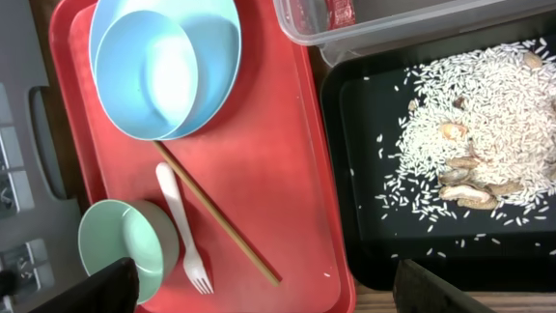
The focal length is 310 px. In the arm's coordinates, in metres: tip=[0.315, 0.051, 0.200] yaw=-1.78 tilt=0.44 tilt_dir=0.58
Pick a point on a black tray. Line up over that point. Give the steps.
Black tray: pixel (347, 179)
Spot straight below the gripper: (334, 176)
Gap right in the image ≈ 0.009 m
Gap up in the image ≈ -0.006 m
Image right, in the arm's axes = (cos(yaw), sin(yaw)) = (cos(-1.78), sin(-1.78)) = (-0.208, -0.978)
Image up, in the arm's axes = (-sin(yaw), cos(yaw)) = (0.978, -0.208)
Move = gap right × image right + gap up × image up = 0.009 × (-0.208, -0.978) + (-0.006) × (0.978, -0.208) = (-0.008, -0.008) m
Target = tip + move = (0.315, 0.051) + (-0.008, -0.008) = (0.307, 0.043) m
Distance to move = √((-0.008)² + (-0.008)²) = 0.011 m
Lined up already (within 0.02 m)? 0.011 < 0.02, so yes
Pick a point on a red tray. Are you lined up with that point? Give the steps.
Red tray: pixel (296, 130)
Spot straight below the gripper: (334, 176)
Gap right in the image ≈ -0.039 m
Gap up in the image ≈ 0.037 m
Image right, in the arm's axes = (cos(yaw), sin(yaw)) = (cos(-1.78), sin(-1.78)) = (-0.208, -0.978)
Image up, in the arm's axes = (-sin(yaw), cos(yaw)) = (0.978, -0.208)
Move = gap right × image right + gap up × image up = -0.039 × (-0.208, -0.978) + 0.037 × (0.978, -0.208) = (0.044, 0.030) m
Target = tip + move = (0.315, 0.051) + (0.044, 0.030) = (0.359, 0.081) m
Distance to move = √(0.044² + 0.030²) = 0.053 m
Lined up (within 0.02 m)? 0.053 ≥ 0.02, so no
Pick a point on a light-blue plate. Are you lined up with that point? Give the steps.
Light-blue plate: pixel (212, 24)
Spot straight below the gripper: (334, 176)
Gap right in the image ≈ -0.123 m
Gap up in the image ≈ 0.140 m
Image right, in the arm's axes = (cos(yaw), sin(yaw)) = (cos(-1.78), sin(-1.78)) = (-0.208, -0.978)
Image up, in the arm's axes = (-sin(yaw), cos(yaw)) = (0.978, -0.208)
Move = gap right × image right + gap up × image up = -0.123 × (-0.208, -0.978) + 0.140 × (0.978, -0.208) = (0.163, 0.091) m
Target = tip + move = (0.315, 0.051) + (0.163, 0.091) = (0.478, 0.142) m
Distance to move = √(0.163² + 0.091²) = 0.187 m
Lined up (within 0.02 m)? 0.187 ≥ 0.02, so no
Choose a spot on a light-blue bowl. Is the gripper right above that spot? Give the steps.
Light-blue bowl: pixel (148, 64)
Spot straight below the gripper: (334, 176)
Gap right in the image ≈ -0.206 m
Gap up in the image ≈ 0.107 m
Image right, in the arm's axes = (cos(yaw), sin(yaw)) = (cos(-1.78), sin(-1.78)) = (-0.208, -0.978)
Image up, in the arm's axes = (-sin(yaw), cos(yaw)) = (0.978, -0.208)
Move = gap right × image right + gap up × image up = -0.206 × (-0.208, -0.978) + 0.107 × (0.978, -0.208) = (0.147, 0.179) m
Target = tip + move = (0.315, 0.051) + (0.147, 0.179) = (0.462, 0.230) m
Distance to move = √(0.147² + 0.179²) = 0.232 m
Lined up (within 0.02 m)? 0.232 ≥ 0.02, so no
